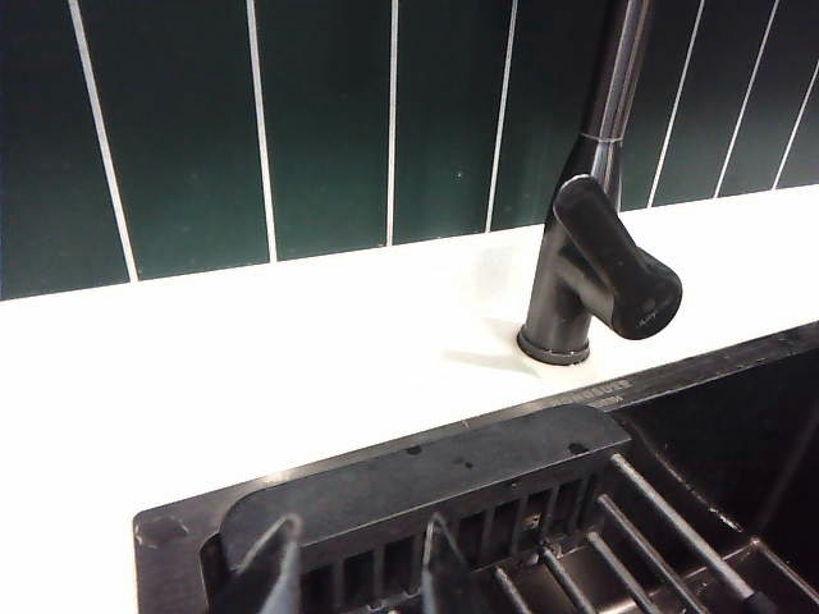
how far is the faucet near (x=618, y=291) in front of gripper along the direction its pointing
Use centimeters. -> 19.3 centimeters
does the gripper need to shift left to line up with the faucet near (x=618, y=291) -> Nope
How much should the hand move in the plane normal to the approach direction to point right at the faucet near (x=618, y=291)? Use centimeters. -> Right: 10.6 centimeters; down: 5.3 centimeters
